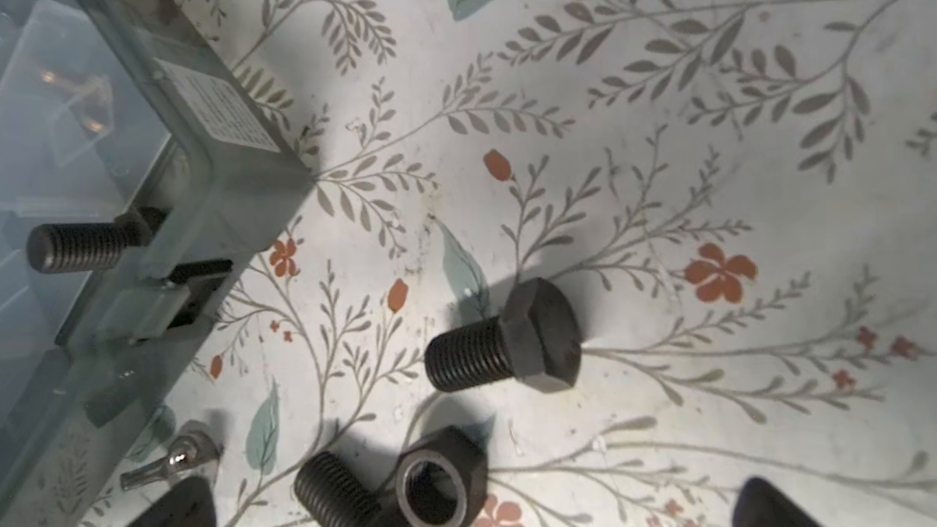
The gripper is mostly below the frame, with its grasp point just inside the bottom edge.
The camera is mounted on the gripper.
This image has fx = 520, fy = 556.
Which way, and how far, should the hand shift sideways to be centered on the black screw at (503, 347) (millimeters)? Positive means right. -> 5
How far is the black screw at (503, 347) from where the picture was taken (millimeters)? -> 133
